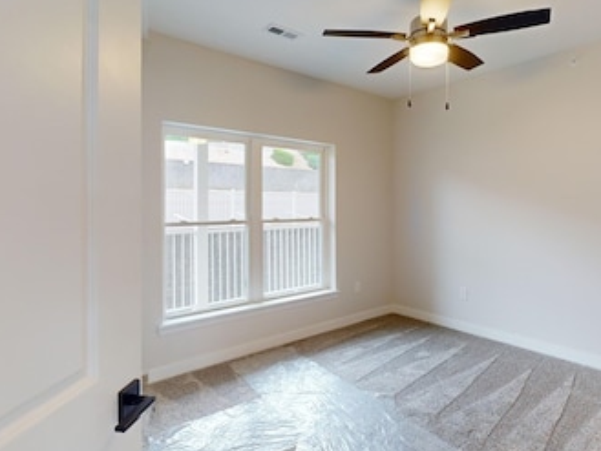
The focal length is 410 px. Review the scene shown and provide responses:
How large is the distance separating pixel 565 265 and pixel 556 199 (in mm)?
561

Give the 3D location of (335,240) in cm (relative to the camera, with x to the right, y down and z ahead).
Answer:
(41, 14, 429)

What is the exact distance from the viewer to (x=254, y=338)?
3719 millimetres

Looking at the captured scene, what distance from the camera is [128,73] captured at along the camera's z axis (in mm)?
911

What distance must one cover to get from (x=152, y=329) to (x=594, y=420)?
2996 millimetres

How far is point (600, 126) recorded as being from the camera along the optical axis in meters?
2.94

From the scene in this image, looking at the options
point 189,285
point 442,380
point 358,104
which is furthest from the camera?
point 358,104

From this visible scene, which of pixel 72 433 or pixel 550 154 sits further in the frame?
pixel 550 154

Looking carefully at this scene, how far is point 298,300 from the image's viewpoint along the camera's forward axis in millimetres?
4006

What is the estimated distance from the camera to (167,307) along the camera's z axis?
132 inches

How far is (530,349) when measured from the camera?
3.44 metres

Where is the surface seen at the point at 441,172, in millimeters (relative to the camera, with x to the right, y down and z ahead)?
(1536, -574, 4160)

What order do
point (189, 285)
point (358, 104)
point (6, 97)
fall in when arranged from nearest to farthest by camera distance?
point (6, 97) → point (189, 285) → point (358, 104)

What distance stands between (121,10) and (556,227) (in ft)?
11.6

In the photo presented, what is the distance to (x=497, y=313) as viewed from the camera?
12.2 feet

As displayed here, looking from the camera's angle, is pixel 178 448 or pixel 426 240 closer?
pixel 178 448

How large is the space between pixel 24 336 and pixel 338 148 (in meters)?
3.81

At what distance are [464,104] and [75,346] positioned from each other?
157 inches

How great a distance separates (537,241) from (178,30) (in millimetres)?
3419

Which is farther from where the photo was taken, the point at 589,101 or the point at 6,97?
the point at 589,101

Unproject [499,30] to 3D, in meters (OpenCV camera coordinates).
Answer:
(1.09, -1.06, 2.03)

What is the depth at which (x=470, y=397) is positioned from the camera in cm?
270

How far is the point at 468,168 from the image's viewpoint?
3.90m
